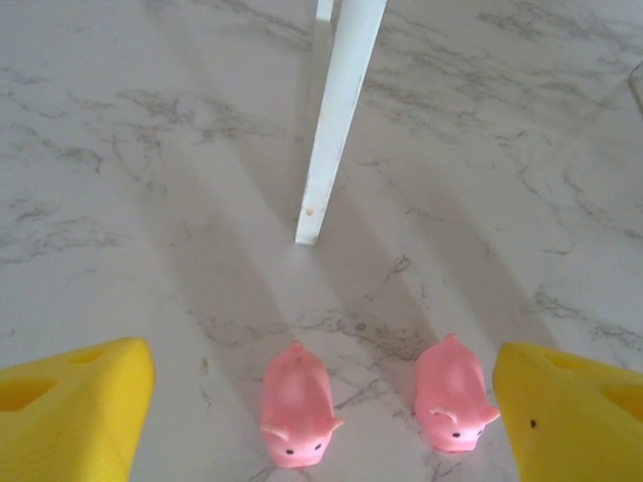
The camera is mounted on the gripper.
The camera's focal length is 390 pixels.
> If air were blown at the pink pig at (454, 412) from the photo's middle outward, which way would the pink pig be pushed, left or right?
right
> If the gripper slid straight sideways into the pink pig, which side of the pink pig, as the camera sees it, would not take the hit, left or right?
right
